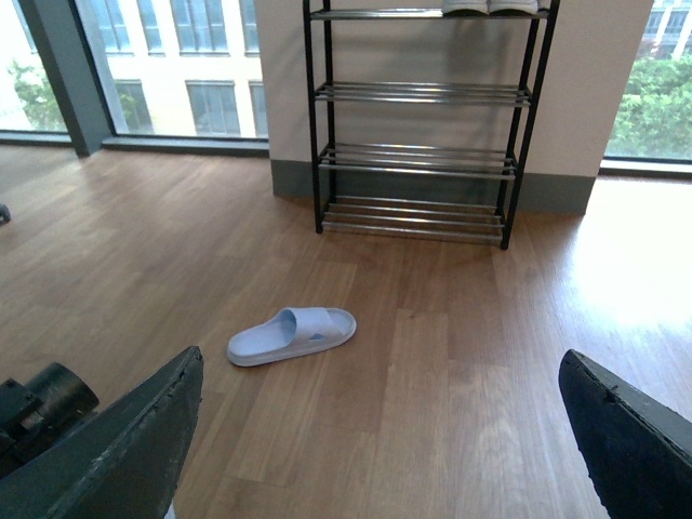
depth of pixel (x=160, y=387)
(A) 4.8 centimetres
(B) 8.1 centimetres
B
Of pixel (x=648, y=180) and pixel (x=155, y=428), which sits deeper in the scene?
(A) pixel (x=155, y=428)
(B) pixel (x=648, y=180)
B
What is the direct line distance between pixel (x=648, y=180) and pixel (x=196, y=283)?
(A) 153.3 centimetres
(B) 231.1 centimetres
A
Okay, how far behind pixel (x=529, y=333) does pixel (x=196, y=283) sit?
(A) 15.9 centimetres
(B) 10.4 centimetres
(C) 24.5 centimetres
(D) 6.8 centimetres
A
